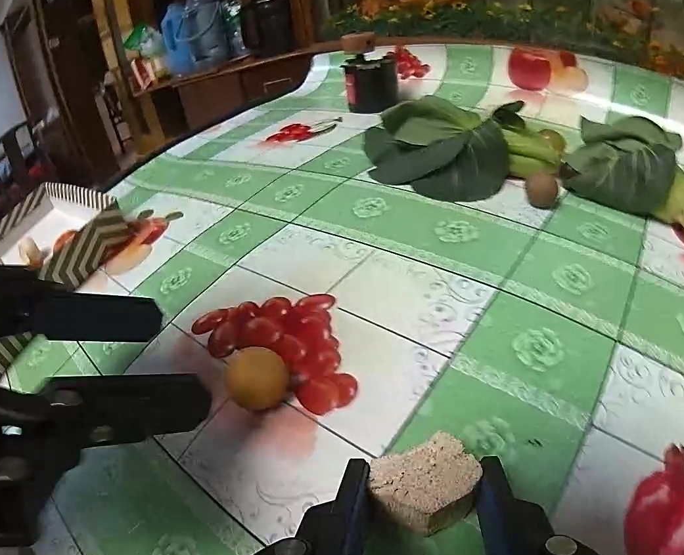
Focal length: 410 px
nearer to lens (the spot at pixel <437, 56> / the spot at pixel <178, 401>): spot at pixel <178, 401>
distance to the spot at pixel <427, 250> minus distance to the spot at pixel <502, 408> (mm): 76
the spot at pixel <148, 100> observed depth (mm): 1797
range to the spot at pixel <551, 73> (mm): 352
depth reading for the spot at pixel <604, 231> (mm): 200
